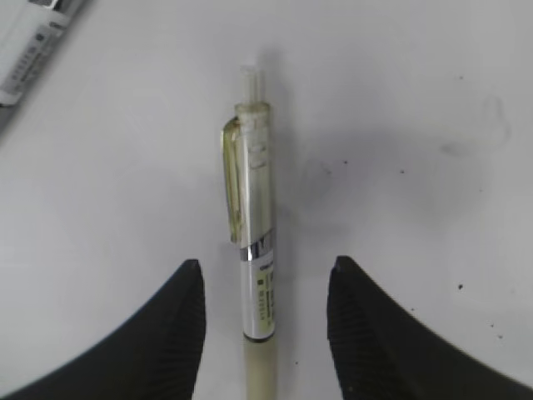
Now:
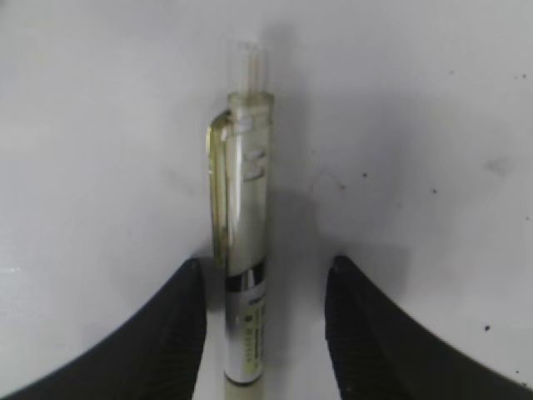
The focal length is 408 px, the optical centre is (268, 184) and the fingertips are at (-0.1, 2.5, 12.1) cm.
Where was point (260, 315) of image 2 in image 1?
[269, 280]
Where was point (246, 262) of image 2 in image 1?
[256, 235]
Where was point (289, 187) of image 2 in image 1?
[286, 174]
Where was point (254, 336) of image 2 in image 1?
[265, 297]
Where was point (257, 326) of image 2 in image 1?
[268, 289]
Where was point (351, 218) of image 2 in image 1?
[336, 196]
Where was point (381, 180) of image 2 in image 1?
[358, 165]
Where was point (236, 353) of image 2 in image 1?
[252, 312]
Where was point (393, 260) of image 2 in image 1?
[372, 228]
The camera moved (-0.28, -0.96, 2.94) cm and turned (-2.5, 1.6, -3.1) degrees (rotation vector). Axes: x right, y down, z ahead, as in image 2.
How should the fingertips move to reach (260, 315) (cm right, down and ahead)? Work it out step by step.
Same point in image 1: (269, 280)
Lens distortion: small
Without the rotation = (269, 280) rotated by (2.5, -1.6, 3.1) degrees = (253, 261)
Parallax in y = 261 − 315 = -54 px
Pixels from centre = 261 − 184 = 77 px
Depth = (focal length × move down − pixels from centre × move ahead) / parallax = (408 × (-0.96) − 77 × 2.94) / (-54) = (-391.68 − 226.38) / (-54) = -618.06 / (-54) = 11.4 cm
Right of the camera = (x − centre x) × depth / focal length = (260 − 268) × 11.4 / 408 = -0.2 cm
Down from the camera = (y − centre y) × depth / focal length = (315 − 184) × 11.4 / 408 = 3.7 cm
From the fingertips = (right, down, depth) − fingertips = (-0.2, 3.7, 11.4) − (-0.1, 2.5, 12.1) = (-0.1, 1.2, -0.7) cm
Would closing now pinch that exact spot? yes
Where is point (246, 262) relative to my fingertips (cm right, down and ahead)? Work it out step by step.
Same point in image 1: (256, 235)
Lens distortion: small
Without the rotation = (256, 235) rotated by (2.5, -1.6, 3.1) degrees = (242, 216)
Parallax in y = 216 − 262 = -46 px
Pixels from centre = 216 − 184 = 32 px
Depth = (focal length × move down − pixels from centre × move ahead) / parallax = (408 × (-0.96) − 32 × 2.94) / (-46) = (-391.68 − 94.08) / (-46) = -485.76 / (-46) = 10.6 cm
Right of the camera = (x − centre x) × depth / focal length = (246 − 268) × 10.6 / 408 = -0.6 cm
Down from the camera = (y − centre y) × depth / focal length = (262 − 184) × 10.6 / 408 = 2.0 cm
From the fingertips = (right, down, depth) − fingertips = (-0.6, 2.0, 10.6) − (-0.1, 2.5, 12.1) = (-0.5, -0.5, -1.5) cm
Would closing now pinch that exact spot? maybe
